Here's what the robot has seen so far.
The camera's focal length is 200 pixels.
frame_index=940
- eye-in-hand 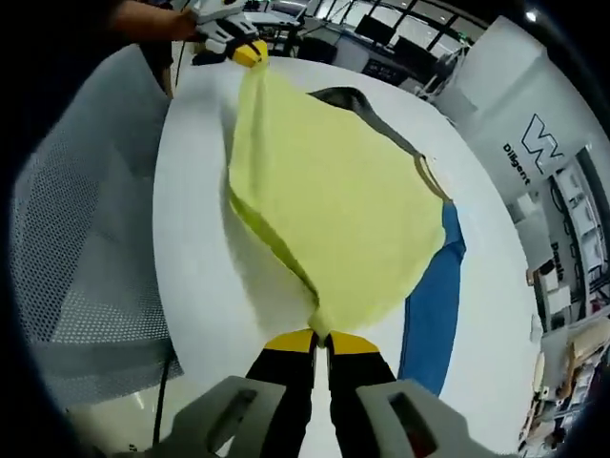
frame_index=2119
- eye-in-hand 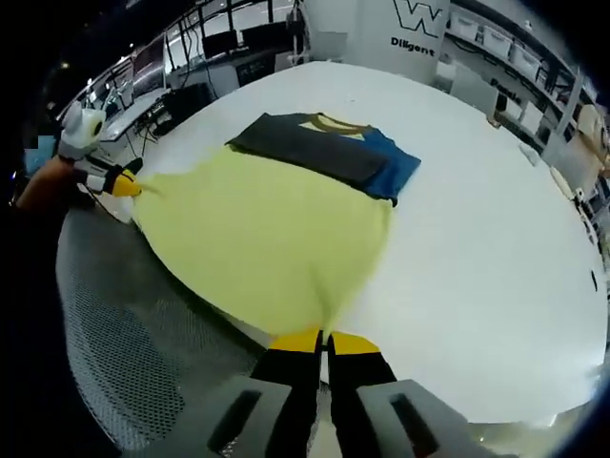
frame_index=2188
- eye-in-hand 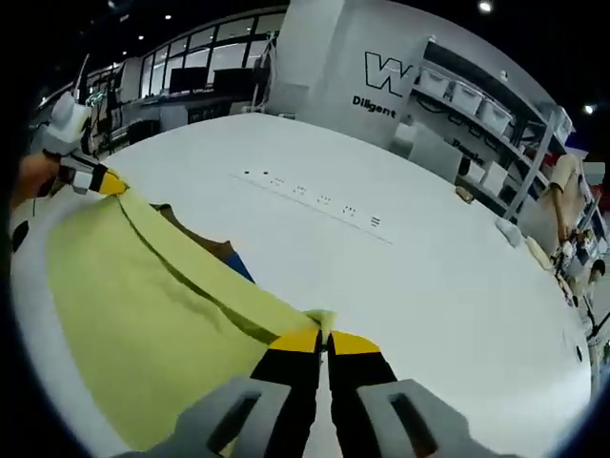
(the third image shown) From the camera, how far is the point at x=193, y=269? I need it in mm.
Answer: Roughly 148 mm from the viewpoint.
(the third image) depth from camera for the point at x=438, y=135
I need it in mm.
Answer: It's 1776 mm away.
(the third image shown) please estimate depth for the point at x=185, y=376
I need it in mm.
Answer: 92 mm or so.
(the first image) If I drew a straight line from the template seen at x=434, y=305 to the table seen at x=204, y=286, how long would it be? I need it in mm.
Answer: Looks like 288 mm.
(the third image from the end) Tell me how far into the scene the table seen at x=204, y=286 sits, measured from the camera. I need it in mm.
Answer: Depth: 162 mm.
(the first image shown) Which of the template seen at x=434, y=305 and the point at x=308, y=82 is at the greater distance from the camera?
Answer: The more distant is the point at x=308, y=82.
